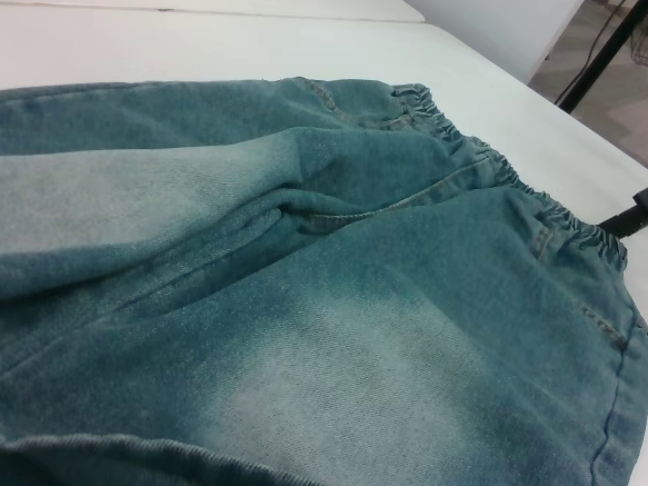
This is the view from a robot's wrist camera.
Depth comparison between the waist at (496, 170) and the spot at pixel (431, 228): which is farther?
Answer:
I think the waist at (496, 170).
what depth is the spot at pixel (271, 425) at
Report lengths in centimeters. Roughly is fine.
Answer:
It's 26 centimeters away.
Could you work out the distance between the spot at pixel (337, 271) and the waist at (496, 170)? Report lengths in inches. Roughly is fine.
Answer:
It's about 9 inches.
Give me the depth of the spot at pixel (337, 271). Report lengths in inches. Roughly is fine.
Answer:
Around 13 inches.
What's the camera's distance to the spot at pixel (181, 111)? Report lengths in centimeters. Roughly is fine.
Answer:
Looks like 42 centimeters.
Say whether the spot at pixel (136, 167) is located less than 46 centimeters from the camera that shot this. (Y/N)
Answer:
Y
